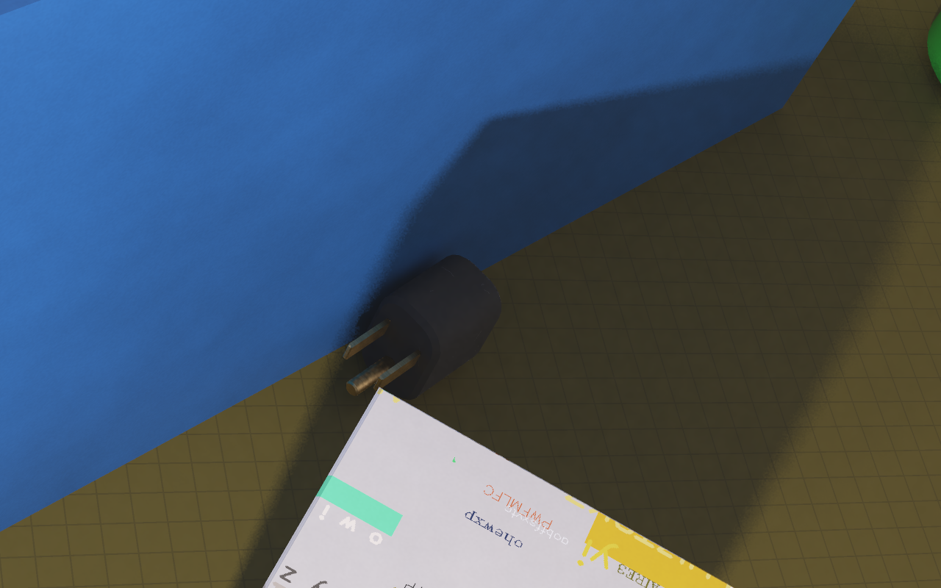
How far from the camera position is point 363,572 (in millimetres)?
400

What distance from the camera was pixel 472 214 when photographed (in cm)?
61.2

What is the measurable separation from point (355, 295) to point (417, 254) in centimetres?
2.3

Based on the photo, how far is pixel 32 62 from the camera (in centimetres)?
38.3

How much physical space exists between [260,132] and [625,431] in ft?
0.684

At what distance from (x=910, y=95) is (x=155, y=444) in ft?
1.092

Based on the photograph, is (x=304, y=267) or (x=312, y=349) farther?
(x=312, y=349)

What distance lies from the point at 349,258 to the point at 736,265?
0.567 ft

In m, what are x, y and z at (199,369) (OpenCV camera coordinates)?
(-0.071, 0.020, 0.561)

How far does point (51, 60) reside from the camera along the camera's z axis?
1.270 feet

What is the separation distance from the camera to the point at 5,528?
1.821ft

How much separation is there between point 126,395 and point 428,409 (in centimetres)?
11.2

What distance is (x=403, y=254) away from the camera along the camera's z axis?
0.599 meters

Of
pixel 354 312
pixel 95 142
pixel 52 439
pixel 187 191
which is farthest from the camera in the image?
pixel 354 312

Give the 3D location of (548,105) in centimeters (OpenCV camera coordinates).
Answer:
(2.1, -5.2, 58.4)

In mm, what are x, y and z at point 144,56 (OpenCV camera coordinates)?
(-63, -46, 409)

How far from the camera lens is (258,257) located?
52.8 centimetres

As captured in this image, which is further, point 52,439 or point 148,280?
point 52,439

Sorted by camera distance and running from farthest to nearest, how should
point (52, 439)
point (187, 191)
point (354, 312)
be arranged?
point (354, 312)
point (52, 439)
point (187, 191)

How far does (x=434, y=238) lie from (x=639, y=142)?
0.093 meters

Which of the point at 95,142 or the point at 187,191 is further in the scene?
the point at 187,191

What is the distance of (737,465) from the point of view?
2.127 ft

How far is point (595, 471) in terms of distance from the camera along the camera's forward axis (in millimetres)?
629
